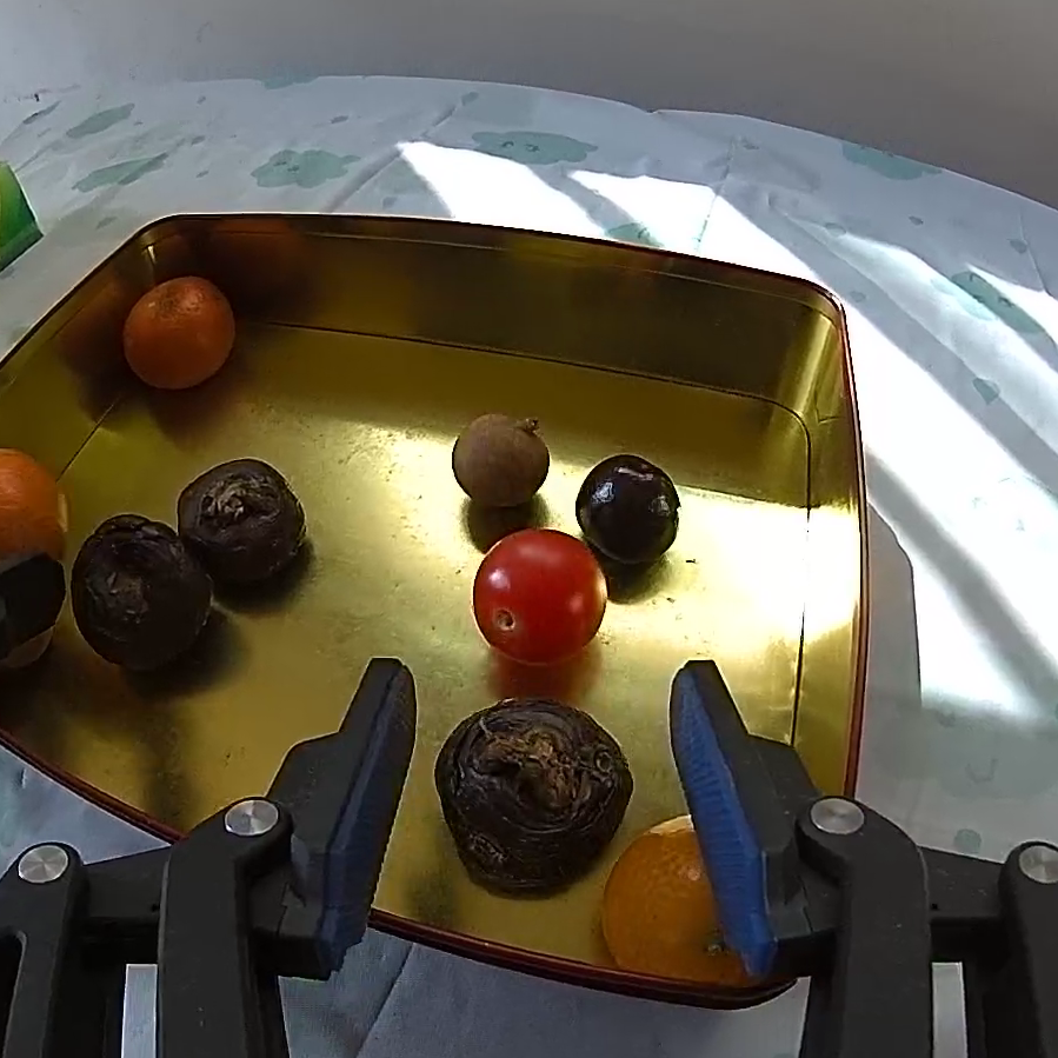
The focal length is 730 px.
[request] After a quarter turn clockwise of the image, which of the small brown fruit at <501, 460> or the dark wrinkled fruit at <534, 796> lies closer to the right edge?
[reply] the small brown fruit
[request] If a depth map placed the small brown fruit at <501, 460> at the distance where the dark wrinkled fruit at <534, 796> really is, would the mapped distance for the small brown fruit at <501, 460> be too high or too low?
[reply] too low
